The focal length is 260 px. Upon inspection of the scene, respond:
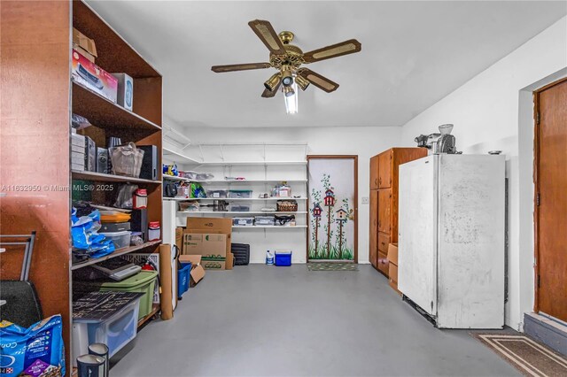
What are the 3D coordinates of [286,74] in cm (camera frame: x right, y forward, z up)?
(2, 204, 90)

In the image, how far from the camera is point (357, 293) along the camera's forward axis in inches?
136

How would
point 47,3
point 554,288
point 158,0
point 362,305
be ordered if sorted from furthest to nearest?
point 362,305, point 554,288, point 158,0, point 47,3

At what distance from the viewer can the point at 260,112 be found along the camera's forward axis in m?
4.29

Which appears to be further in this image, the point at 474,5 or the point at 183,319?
the point at 183,319

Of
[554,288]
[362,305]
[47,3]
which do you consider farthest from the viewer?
[362,305]

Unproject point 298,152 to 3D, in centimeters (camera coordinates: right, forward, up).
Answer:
(30, 524, 73)

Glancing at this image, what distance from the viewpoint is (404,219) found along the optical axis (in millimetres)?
3176

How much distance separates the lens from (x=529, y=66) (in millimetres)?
2309

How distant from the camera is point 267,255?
5.11 metres

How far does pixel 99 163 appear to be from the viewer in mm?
1979

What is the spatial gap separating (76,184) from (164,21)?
152cm

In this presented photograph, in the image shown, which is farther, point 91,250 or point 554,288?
point 554,288

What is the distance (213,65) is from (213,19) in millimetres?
743

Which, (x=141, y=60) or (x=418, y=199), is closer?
(x=141, y=60)

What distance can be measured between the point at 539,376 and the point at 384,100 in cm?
322

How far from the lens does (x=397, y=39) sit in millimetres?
2256

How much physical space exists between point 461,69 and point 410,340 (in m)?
2.80

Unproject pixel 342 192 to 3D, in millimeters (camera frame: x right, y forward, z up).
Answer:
(1179, 5164, -80)

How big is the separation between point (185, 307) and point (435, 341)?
2571 millimetres

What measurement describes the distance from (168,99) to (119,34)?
1.60m

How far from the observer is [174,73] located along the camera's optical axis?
291 cm

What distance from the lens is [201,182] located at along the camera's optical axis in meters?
5.22
